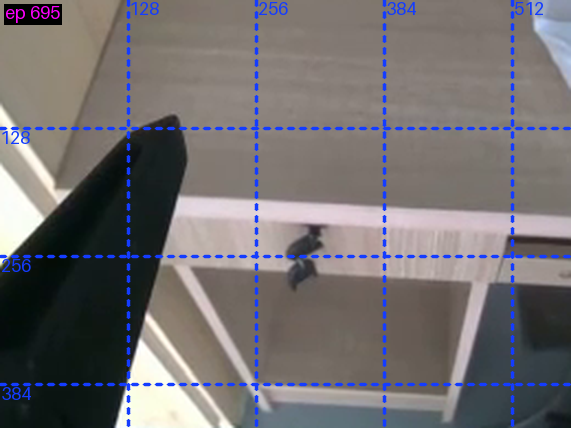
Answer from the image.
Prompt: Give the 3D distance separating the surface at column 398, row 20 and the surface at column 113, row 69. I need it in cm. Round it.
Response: About 22 cm.

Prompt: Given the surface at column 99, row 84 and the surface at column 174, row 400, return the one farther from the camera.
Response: The surface at column 174, row 400.

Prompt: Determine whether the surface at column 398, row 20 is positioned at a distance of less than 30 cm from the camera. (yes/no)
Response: No.

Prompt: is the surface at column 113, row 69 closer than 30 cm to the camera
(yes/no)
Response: No.

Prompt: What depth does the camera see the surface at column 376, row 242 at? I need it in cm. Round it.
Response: About 55 cm.

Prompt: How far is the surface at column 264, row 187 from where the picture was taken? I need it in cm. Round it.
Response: About 50 cm.

